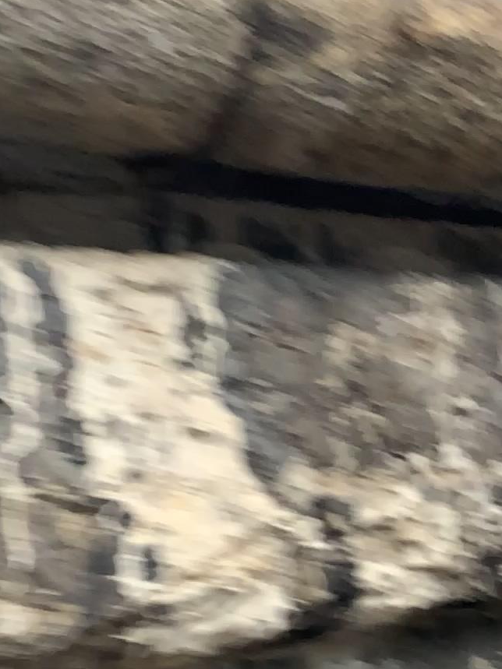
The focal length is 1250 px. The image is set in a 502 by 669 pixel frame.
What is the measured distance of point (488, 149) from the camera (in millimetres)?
1200

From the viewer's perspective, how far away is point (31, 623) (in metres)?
0.90

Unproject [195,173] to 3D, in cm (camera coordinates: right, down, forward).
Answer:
(-5, -15, 118)

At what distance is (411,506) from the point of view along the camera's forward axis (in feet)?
3.73

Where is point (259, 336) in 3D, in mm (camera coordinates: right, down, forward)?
(8, 3, 1086)

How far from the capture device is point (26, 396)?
935 millimetres

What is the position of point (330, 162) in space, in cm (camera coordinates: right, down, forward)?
(7, -15, 115)

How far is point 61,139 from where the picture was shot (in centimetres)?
97

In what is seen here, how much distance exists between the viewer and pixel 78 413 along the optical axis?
3.15ft

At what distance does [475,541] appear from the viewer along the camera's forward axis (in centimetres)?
118

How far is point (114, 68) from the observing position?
92cm

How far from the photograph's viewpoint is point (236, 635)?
1.03 m
